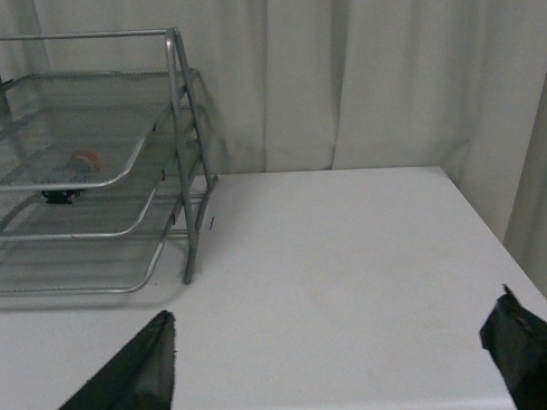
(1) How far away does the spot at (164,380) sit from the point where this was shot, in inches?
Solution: ~3.5 inches
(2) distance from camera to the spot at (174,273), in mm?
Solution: ~538 millimeters
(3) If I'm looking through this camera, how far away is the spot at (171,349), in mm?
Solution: ~95 millimeters
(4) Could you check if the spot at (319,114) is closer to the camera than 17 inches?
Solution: no
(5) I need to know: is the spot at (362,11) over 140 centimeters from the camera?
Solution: no
